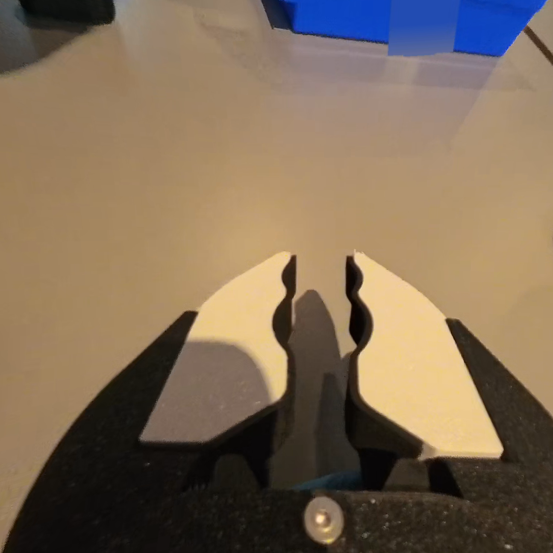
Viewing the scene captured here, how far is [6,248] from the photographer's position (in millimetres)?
185

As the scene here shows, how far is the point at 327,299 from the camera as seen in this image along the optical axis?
19.1 cm

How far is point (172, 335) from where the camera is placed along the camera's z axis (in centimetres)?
9.0

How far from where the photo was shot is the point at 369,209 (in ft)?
0.758

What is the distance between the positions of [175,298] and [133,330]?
2.4 centimetres

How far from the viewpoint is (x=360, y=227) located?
0.726ft

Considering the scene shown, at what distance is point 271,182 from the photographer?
0.232 meters

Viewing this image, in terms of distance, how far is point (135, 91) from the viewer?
259 mm

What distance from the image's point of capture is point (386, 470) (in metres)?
0.145

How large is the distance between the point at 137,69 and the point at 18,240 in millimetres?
162

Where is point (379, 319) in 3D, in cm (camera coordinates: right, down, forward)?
(2.9, 1.2, 9.2)

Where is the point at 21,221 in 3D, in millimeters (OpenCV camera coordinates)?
(-126, -28, 194)

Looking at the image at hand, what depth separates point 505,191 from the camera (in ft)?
0.857

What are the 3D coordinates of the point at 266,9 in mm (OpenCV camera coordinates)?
(-7, -271, 355)
